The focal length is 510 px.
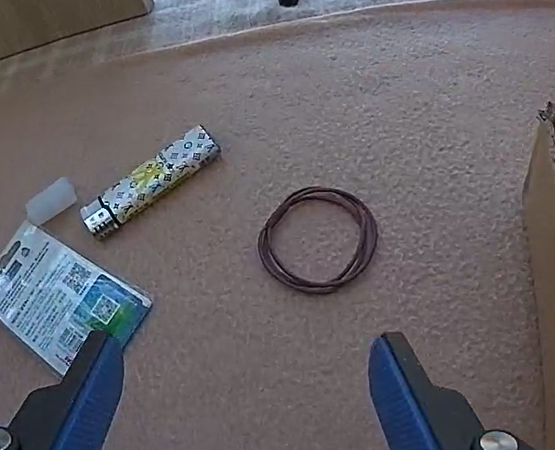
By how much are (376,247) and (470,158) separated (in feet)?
0.210

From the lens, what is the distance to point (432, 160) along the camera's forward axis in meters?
0.236

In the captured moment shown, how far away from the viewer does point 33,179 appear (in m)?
0.304

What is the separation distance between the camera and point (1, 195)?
0.306 meters

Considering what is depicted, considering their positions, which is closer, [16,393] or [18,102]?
[16,393]

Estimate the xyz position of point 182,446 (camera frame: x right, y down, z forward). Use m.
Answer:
(-0.039, 0.094, 0.201)

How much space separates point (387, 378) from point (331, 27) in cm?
24.7

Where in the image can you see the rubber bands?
[318,239]

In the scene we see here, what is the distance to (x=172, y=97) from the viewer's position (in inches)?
11.95

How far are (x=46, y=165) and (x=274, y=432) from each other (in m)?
0.221

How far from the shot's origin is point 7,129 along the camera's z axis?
0.341 m

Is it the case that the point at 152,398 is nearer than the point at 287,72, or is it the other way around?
the point at 152,398

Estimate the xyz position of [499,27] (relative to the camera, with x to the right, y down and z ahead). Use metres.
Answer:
(0.131, -0.114, 0.265)

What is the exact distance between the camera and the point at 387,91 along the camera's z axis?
0.263 metres

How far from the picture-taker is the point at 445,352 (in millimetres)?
193

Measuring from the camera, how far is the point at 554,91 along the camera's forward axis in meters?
0.236

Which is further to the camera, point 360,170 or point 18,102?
point 18,102

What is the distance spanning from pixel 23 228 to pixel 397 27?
253 millimetres
